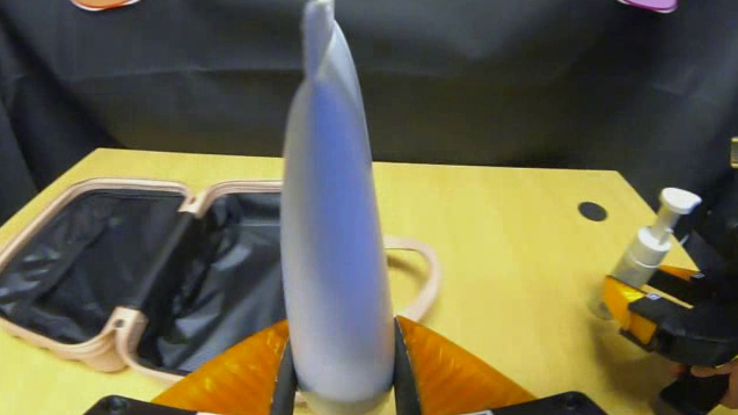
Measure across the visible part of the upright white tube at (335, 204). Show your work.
Actual size ≈ 2.6 cm
Edge pixels: (280, 211), (376, 199)
Apparent size = √((376 − 280)² + (211 − 199)²) = 97 px
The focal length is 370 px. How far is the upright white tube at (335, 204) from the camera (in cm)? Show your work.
Distance from the camera = focal length × actual size ÷ apparent size = 370 × 2.6 ÷ 97 = 9.9 cm
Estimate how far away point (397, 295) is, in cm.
36.9
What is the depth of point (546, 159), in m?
0.599
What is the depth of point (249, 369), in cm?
9.7
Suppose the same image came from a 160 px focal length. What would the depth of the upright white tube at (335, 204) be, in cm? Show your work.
Distance from the camera = focal length × actual size ÷ apparent size = 160 × 2.6 ÷ 97 = 4.3 cm
